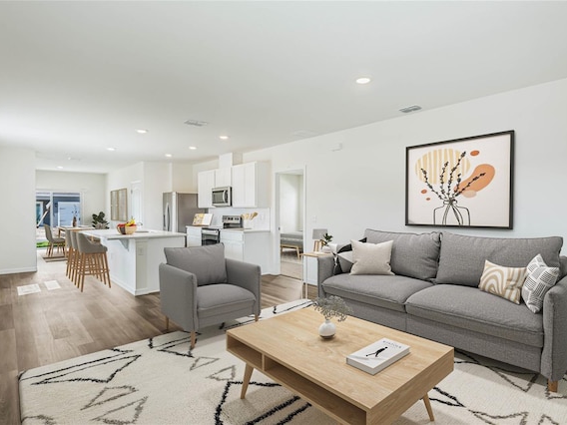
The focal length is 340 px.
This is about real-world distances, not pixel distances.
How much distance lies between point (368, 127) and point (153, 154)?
4.80 m

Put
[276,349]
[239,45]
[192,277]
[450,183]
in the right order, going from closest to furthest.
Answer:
[276,349] < [239,45] < [192,277] < [450,183]

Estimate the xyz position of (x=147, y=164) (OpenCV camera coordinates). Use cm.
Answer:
(-344, -123, 866)

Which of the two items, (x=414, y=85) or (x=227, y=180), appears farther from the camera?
(x=227, y=180)

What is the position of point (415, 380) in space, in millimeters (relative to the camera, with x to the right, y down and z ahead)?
(672, 853, 1691)

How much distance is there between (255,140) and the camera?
5.82 m

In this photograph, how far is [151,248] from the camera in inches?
203

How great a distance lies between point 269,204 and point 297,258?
246cm

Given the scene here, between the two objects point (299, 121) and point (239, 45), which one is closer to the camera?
point (239, 45)

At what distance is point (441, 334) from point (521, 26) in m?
2.36

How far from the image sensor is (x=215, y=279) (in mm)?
3702

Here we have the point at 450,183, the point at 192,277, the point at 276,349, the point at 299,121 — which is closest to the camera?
the point at 276,349

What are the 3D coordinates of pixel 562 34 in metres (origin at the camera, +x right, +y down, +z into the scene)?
(1.93, -1.23, 2.27)

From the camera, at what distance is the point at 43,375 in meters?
2.63

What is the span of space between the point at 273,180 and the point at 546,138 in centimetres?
429

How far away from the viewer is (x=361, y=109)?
3987 mm

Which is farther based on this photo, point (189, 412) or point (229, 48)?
point (229, 48)

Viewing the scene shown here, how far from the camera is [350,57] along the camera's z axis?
2.64 metres

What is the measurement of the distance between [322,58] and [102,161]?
7788mm

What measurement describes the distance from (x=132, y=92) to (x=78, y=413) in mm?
2822

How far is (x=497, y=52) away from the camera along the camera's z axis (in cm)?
253

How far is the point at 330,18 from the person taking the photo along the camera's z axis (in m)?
2.12

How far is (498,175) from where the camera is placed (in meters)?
3.42
